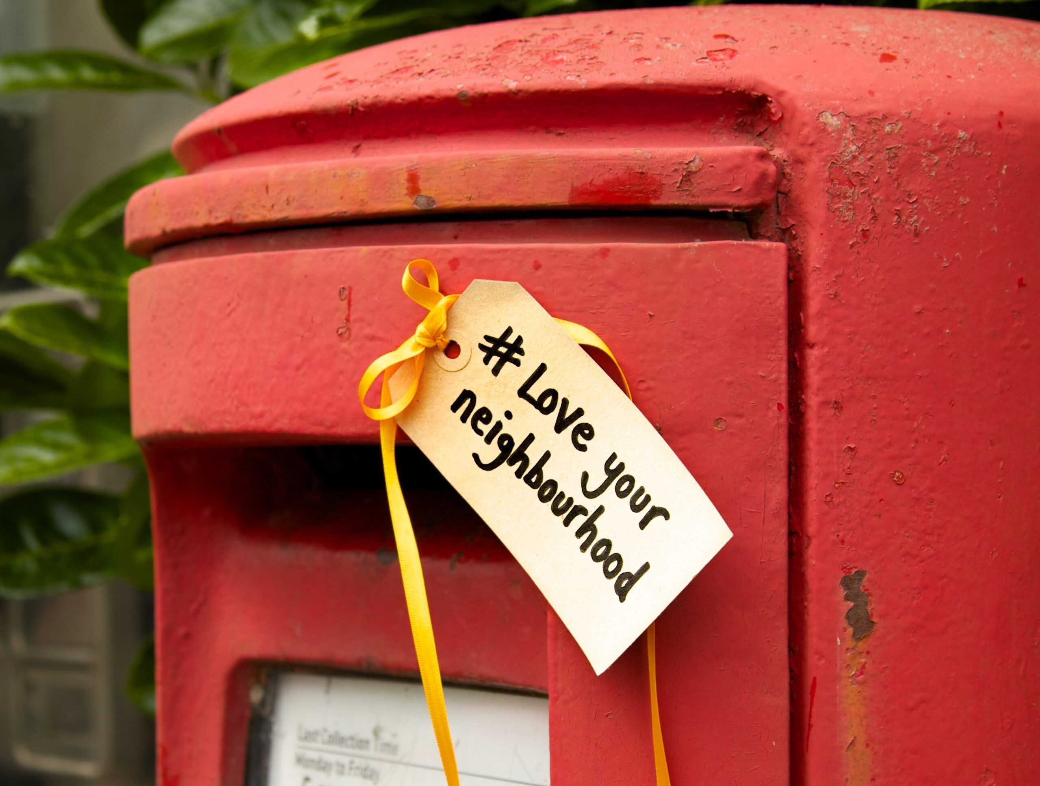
Q: Please work out how wide the paper tag near (562, 468) is. I need it in inches. Return JSON.
A: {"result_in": 2.1}
Q: How long is the paper tag near (562, 468) in reality? I need it in inches. Return JSON.
A: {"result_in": 4.1}
Q: Need depth of the paper tag near (562, 468) from the camera. I need it in inches. Return JSON.
A: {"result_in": 16.4}
